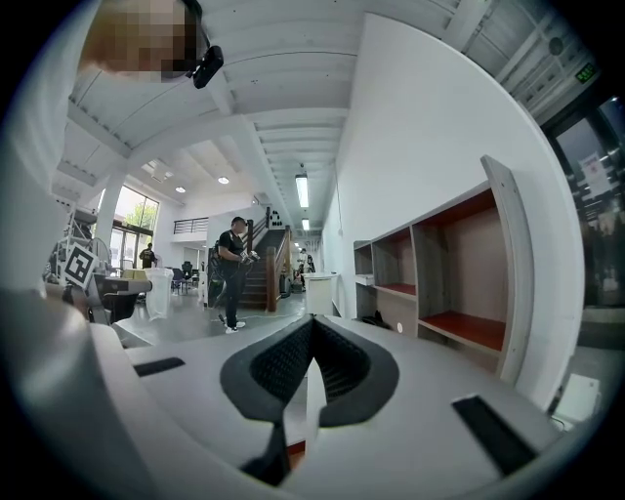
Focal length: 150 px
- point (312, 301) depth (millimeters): 1913
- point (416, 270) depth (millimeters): 365
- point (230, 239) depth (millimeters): 1883
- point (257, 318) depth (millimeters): 2332
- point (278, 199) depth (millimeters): 3413
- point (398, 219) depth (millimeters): 674
